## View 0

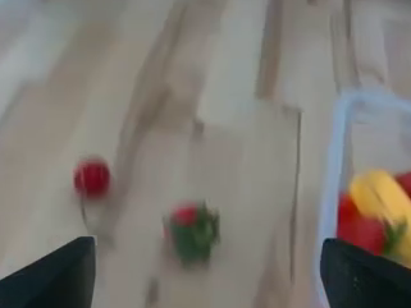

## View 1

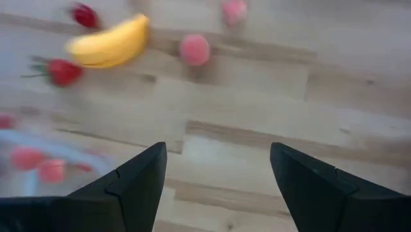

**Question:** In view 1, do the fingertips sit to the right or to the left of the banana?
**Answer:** Right.

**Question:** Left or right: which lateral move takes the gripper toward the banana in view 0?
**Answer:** Right.

